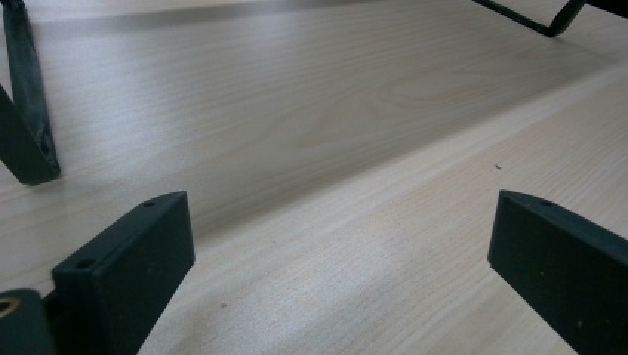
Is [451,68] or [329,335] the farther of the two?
[451,68]

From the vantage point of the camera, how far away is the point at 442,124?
195mm

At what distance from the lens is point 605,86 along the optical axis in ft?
0.873

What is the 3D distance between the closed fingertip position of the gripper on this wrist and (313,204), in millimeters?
29

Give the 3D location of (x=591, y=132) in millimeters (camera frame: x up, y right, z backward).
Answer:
(31, 186, -214)

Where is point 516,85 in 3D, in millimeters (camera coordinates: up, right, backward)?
(72, 156, -247)

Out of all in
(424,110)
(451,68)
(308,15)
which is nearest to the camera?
(424,110)

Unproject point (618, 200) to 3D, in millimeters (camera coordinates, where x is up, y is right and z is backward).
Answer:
(-12, 162, -170)

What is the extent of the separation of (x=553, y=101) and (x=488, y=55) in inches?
2.72

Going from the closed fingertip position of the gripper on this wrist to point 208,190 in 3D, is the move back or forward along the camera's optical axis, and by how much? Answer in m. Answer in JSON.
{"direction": "forward", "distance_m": 0.024}

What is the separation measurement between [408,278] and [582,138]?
0.176m

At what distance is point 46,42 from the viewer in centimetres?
19.6

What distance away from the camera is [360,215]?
140 millimetres

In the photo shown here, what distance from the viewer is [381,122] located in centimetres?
18.8

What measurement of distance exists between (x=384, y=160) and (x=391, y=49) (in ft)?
0.439

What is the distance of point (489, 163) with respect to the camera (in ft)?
0.578

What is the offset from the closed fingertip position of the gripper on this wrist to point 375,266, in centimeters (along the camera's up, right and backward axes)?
(-2.7, 1.4, -1.0)

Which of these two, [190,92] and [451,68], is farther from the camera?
[451,68]

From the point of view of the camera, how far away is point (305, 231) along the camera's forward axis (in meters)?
0.130

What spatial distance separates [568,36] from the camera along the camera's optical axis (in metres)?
0.339

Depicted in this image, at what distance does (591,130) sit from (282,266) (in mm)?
232

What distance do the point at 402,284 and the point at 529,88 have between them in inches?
8.40

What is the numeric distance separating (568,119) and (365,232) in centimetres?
19.0

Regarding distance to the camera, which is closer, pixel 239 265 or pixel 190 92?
pixel 239 265

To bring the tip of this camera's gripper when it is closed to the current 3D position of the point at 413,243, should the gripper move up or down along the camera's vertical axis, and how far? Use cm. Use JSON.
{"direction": "down", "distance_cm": 2.0}

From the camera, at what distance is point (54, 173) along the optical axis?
128mm

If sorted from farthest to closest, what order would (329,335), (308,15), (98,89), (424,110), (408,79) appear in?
(308,15), (408,79), (424,110), (98,89), (329,335)
